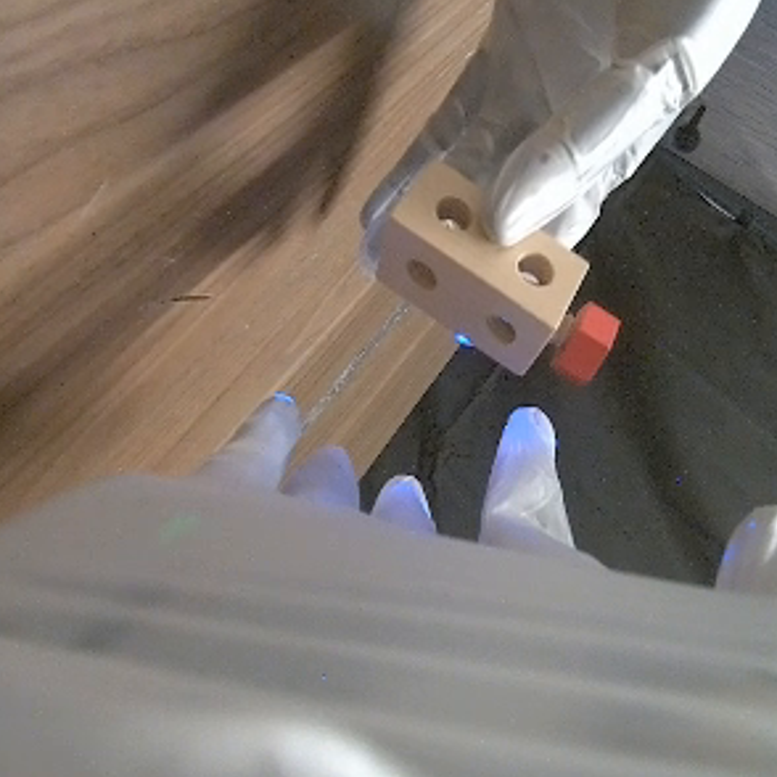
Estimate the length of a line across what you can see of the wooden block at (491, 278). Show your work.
Physical size ≈ 6.8 cm
Edge pixels: (393, 210), (560, 325)
Size in the image = sqrt((560 - 393)^2 + (325 - 210)^2) = 203 px
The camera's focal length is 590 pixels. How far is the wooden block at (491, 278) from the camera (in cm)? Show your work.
Depth = focal length * physical size / size in the image = 590 * 6.8 / 203 = 19.8 cm
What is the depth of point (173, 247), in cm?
21.6
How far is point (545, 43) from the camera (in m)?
0.231
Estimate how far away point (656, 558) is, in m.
0.752
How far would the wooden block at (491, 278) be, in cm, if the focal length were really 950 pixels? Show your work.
Depth = focal length * physical size / size in the image = 950 * 6.8 / 203 = 31.8 cm
